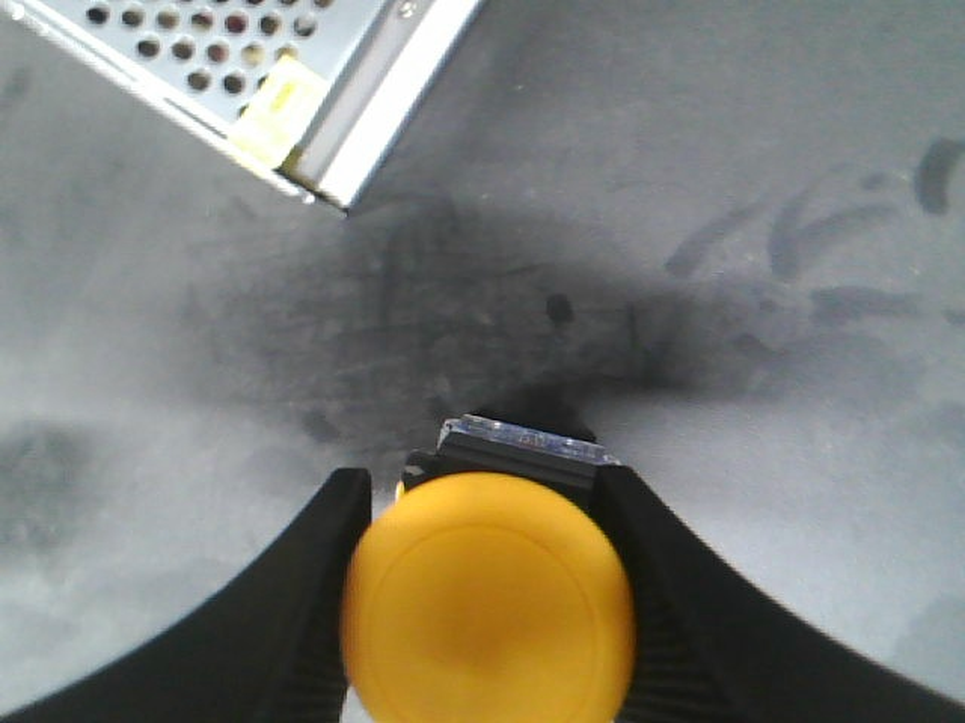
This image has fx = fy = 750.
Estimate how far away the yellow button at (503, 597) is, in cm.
9.2
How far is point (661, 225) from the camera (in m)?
0.168
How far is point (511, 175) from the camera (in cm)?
16.9
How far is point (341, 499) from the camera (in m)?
0.104
